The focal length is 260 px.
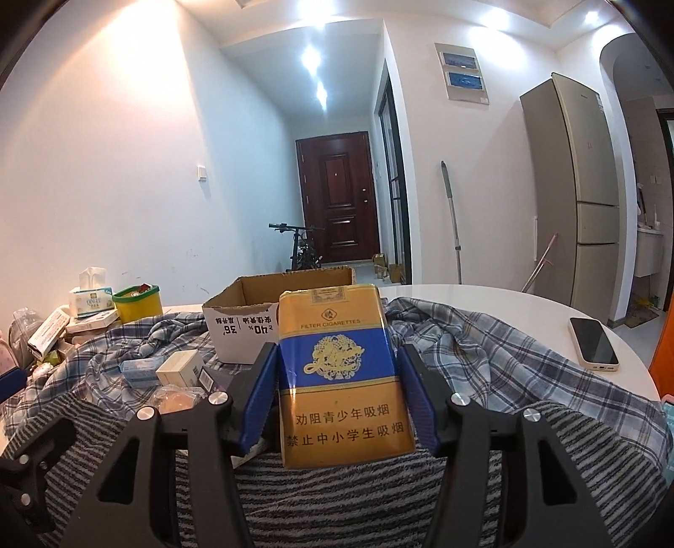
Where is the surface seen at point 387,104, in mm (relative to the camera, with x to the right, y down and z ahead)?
(545, -1869, 2237)

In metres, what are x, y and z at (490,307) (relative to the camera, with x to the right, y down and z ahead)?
(0.298, 0.049, 0.434)

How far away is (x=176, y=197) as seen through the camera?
3.560 ft

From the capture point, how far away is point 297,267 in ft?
7.633

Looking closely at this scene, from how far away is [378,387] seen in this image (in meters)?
0.099

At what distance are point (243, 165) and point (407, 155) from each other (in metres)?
1.302

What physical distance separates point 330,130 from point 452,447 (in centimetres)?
449.7

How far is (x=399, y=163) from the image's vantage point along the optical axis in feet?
7.717

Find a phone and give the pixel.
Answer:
[594, 344]

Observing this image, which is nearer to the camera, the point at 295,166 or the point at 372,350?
the point at 372,350

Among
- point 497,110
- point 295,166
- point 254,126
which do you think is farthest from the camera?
point 295,166

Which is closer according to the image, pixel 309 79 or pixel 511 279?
pixel 511 279

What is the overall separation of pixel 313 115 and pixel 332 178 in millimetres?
1106

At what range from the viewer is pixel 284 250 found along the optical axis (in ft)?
9.868

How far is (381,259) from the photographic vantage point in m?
3.532

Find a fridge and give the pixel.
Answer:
[581, 186]

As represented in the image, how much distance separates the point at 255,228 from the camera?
2158 millimetres

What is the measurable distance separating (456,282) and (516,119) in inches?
51.68

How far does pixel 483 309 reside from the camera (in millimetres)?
431
